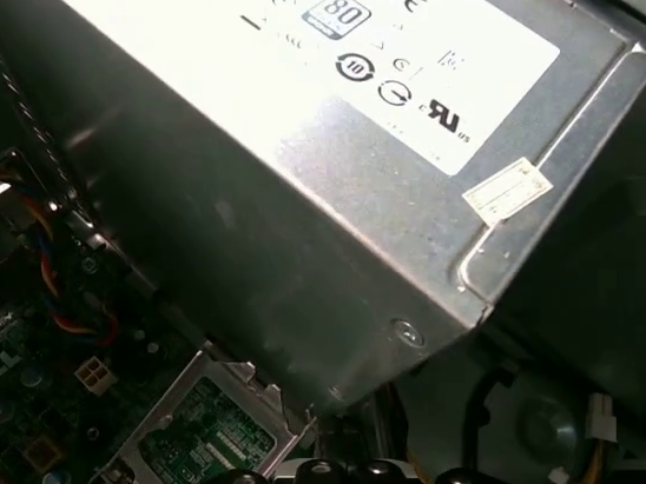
Q: At what distance from the camera does the spot at (325, 333) appear?
A: 103 mm
Q: In three-dimensional space, how far apart are the spot at (325, 333) and the spot at (7, 422)?
A: 146 mm
Q: Compute the depth of the spot at (105, 276) in camera coordinates.
A: 203 mm
